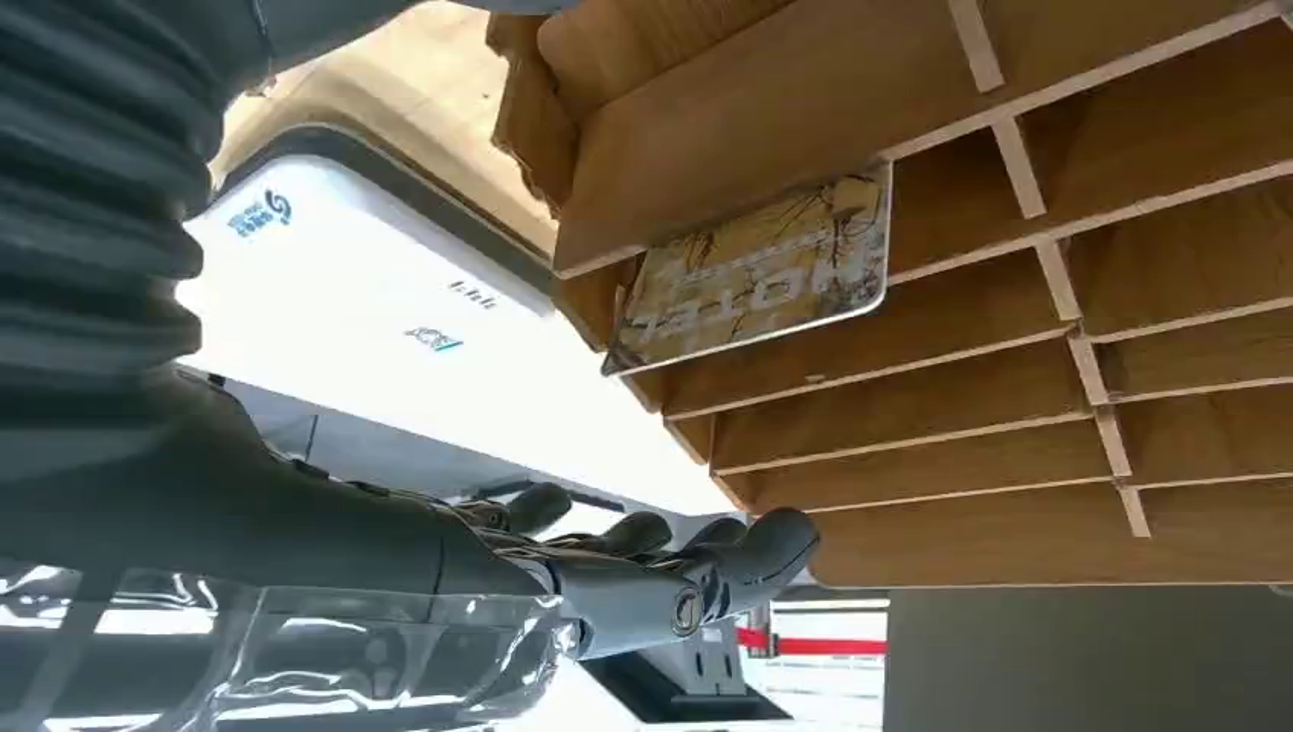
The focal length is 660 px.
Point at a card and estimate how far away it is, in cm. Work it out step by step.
Pixel: (764, 275)
Edge pixels: (613, 329), (888, 232)
Size in the image = √((888 − 613)² + (329 − 232)²) = 292 px
Actual size ≈ 5.4 cm
Distance from the camera = focal length × actual size ÷ size in the image = 660 × 5.4 ÷ 292 = 12.2 cm
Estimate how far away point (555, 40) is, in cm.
16.8
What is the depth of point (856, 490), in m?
0.20
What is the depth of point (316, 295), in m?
0.29
